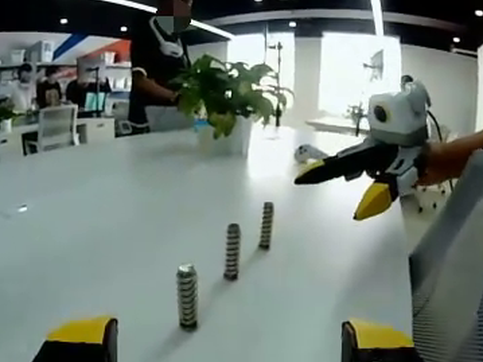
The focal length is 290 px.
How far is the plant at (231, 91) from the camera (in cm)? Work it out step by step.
Actual size ≈ 24.4 cm
Edge pixels: (204, 116), (264, 63)
Size in the image = √((264 − 204)² + (116 − 63)²) = 80 px
Depth = focal length × actual size / size in the image = 290 × 24.4 / 80 = 88.5 cm
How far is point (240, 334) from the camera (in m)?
0.206
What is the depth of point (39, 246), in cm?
30.3
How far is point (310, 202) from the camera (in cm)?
51.8
